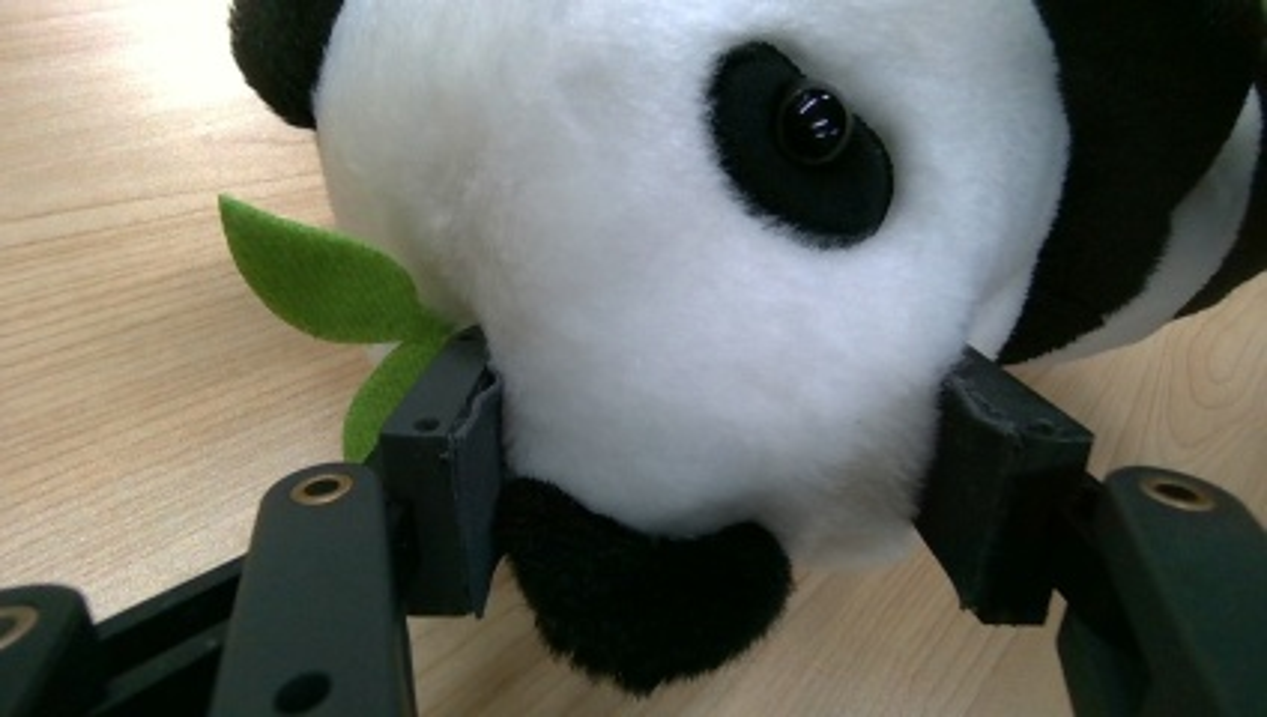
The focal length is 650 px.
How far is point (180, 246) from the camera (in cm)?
14.3
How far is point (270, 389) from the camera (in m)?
0.133
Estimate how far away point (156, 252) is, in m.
0.140
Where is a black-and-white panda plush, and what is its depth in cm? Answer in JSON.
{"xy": [736, 201], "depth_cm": 8.2}
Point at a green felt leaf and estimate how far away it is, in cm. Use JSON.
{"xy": [333, 285], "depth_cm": 9.7}
